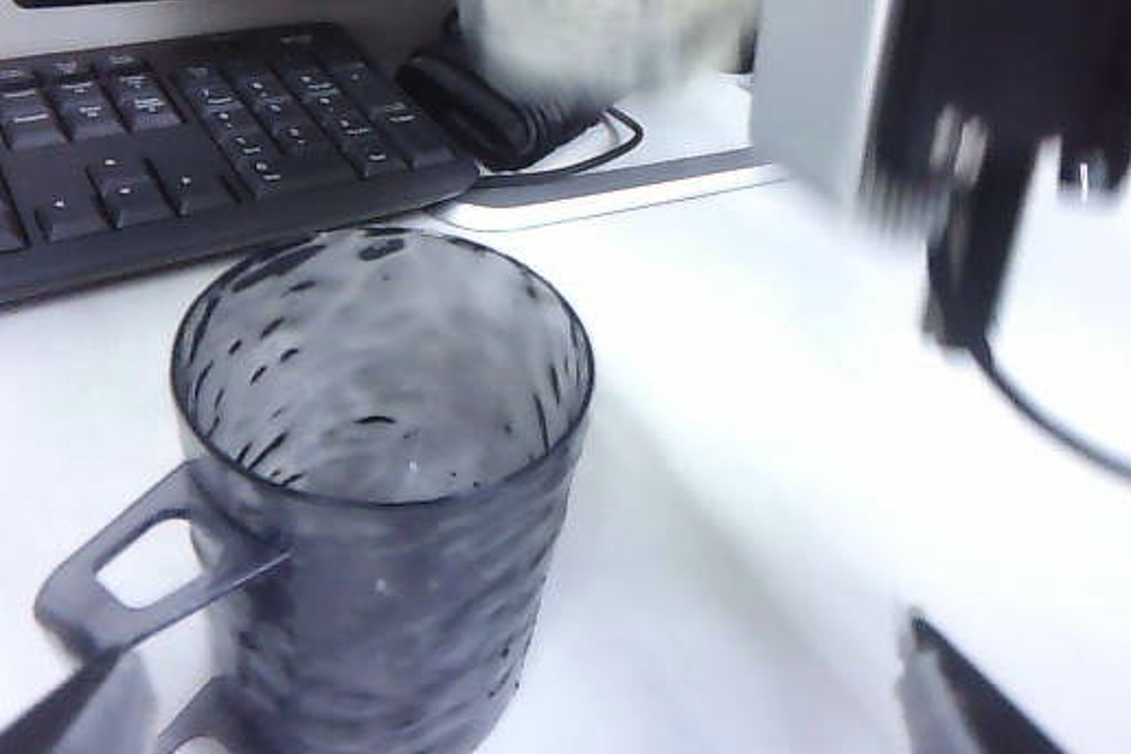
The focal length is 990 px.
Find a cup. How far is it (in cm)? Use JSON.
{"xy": [384, 384], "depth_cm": 23.3}
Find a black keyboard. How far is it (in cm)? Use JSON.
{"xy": [66, 169], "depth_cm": 32.6}
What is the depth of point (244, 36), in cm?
41.5
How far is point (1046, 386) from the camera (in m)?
0.364
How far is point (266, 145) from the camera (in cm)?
35.2
